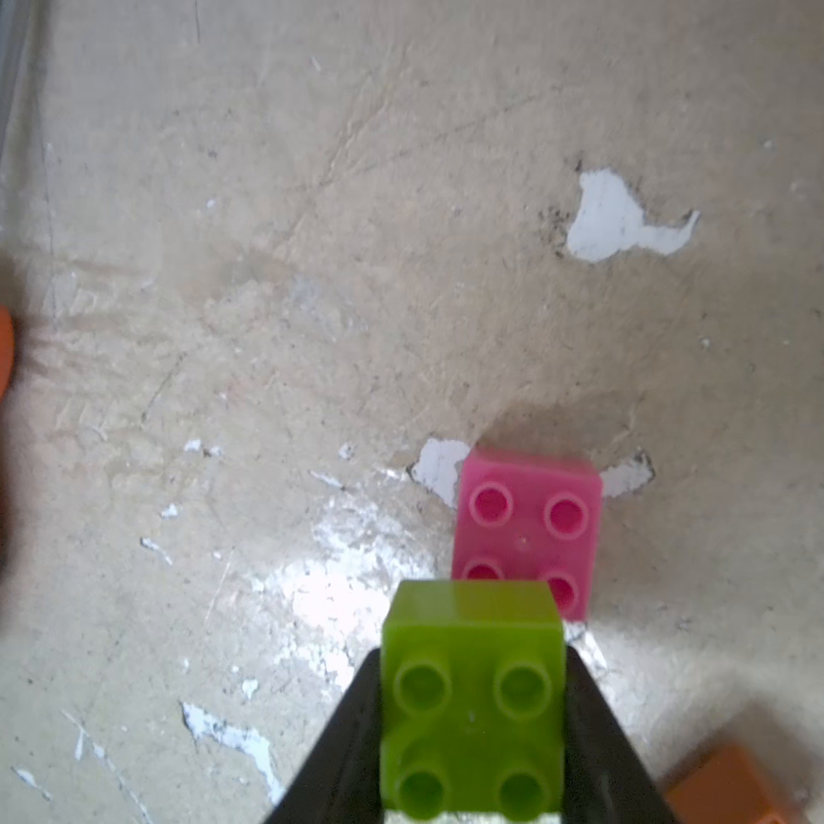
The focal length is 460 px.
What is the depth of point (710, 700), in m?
0.121
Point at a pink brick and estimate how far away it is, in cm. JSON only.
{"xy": [531, 502], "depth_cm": 10.3}
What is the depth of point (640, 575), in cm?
12.1
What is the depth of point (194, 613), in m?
0.138
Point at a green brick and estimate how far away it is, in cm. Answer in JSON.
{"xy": [472, 636], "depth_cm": 8.0}
